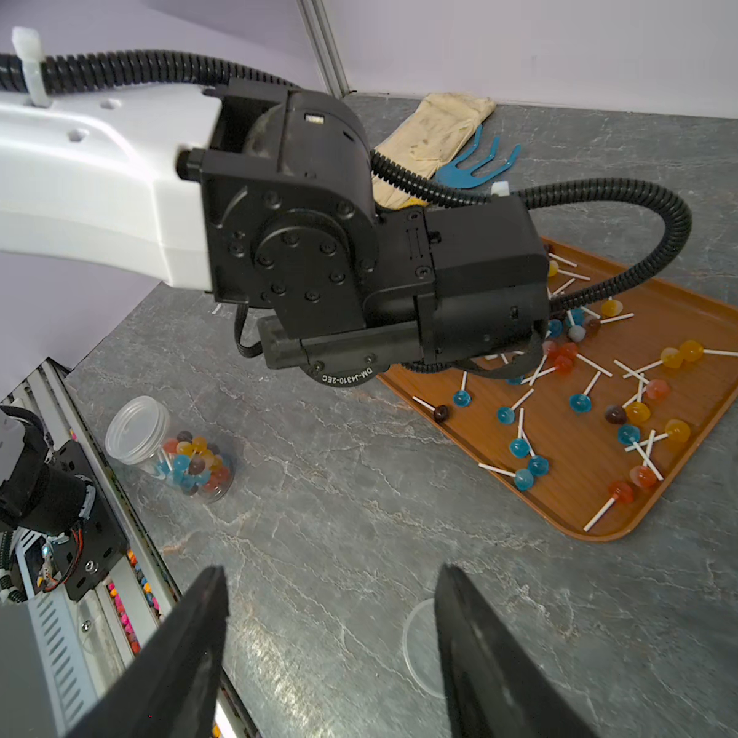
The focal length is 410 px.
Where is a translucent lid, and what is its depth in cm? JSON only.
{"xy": [137, 426], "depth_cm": 35.2}
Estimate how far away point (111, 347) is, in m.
0.643
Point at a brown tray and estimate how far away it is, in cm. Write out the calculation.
Location: (576, 439)
Endpoints: (540, 513), (706, 297)
Size in pixels = sqrt((706 - 540)**2 + (513 - 297)**2) = 272 px
True size ~ 22.0 cm
Depth = focal length * true size / size in pixels = 410 * 22.0 / 272 = 33.2 cm
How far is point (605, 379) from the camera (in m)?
0.344
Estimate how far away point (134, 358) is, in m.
0.608
